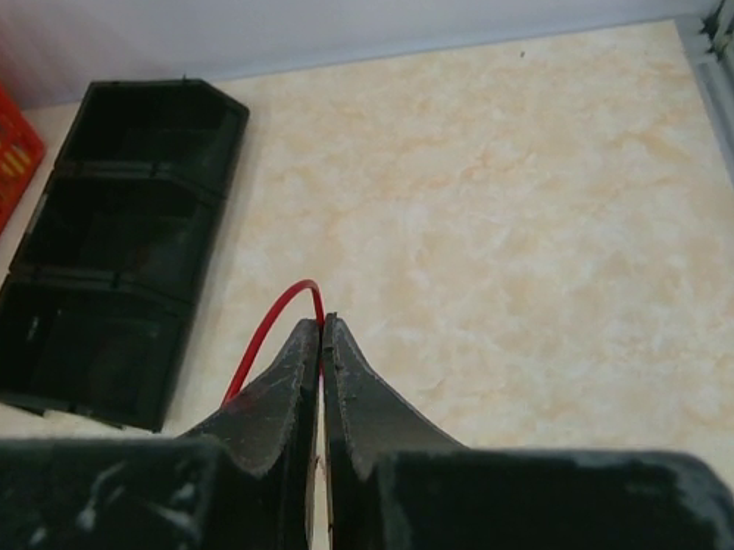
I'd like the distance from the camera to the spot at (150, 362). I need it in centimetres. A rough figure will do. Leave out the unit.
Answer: 52
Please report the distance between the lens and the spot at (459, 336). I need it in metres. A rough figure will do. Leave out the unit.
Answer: 0.53
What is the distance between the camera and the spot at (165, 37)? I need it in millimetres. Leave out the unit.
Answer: 671
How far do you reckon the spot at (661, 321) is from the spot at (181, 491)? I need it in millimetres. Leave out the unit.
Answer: 544
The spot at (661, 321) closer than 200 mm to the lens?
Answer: No
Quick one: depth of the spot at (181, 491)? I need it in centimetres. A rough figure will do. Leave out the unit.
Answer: 3
